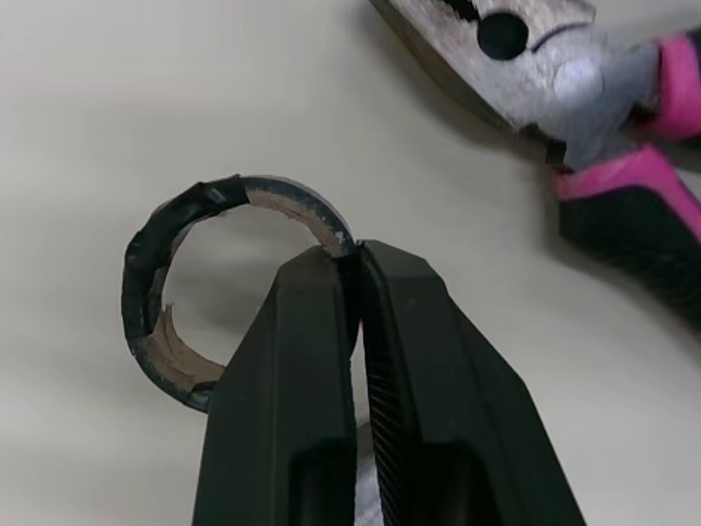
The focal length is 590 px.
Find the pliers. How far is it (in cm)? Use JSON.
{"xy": [510, 42], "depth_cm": 11.2}
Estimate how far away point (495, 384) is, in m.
0.066
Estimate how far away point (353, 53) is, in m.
0.129
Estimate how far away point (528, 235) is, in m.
0.127
